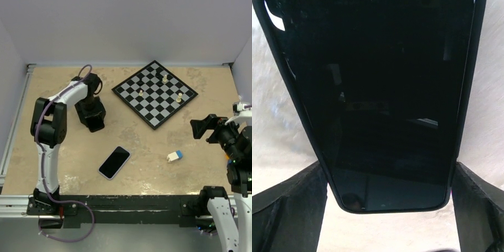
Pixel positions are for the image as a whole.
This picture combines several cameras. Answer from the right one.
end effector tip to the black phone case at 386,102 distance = 2.1 inches
